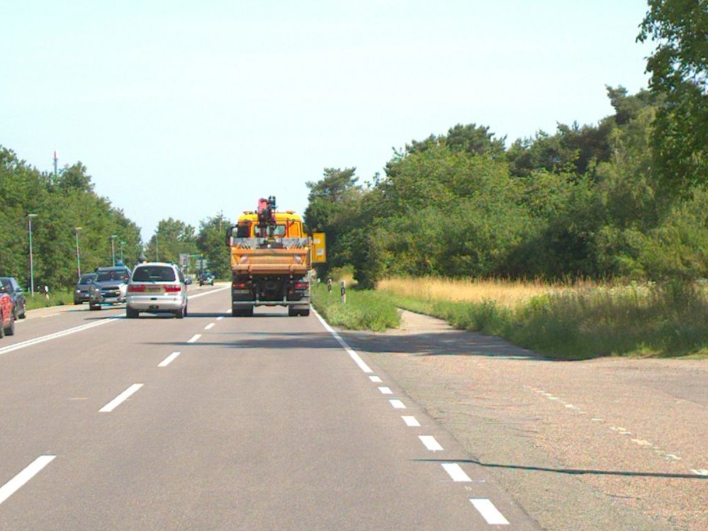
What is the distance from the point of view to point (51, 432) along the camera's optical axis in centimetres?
2176

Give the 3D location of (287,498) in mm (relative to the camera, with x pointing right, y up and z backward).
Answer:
(-434, -1505, -15779)

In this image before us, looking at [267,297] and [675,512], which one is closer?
[675,512]

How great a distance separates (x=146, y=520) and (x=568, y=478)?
14.6 ft

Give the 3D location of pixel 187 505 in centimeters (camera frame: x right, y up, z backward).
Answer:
(-106, -151, -1538)

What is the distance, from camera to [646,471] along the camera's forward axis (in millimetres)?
18734

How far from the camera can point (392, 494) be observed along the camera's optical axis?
16075 mm

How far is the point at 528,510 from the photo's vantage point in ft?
49.0

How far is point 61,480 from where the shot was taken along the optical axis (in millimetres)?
17166

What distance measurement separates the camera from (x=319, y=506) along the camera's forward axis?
15208mm

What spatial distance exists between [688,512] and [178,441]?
6.34 m

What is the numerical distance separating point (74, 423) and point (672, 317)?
30095 millimetres

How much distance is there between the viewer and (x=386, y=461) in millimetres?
18630

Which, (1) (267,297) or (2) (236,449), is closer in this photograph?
(2) (236,449)

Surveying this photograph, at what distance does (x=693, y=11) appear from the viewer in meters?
44.2

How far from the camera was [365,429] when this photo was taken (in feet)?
72.5

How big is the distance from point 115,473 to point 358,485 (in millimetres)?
2042

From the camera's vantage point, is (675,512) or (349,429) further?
(349,429)

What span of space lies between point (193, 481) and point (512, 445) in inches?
173

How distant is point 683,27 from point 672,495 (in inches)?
1183

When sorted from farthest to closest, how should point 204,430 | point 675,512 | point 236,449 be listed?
point 204,430
point 236,449
point 675,512

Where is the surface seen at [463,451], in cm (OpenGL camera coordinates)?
(90, -152, -1993)

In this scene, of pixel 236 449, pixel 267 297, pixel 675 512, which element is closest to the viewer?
pixel 675 512
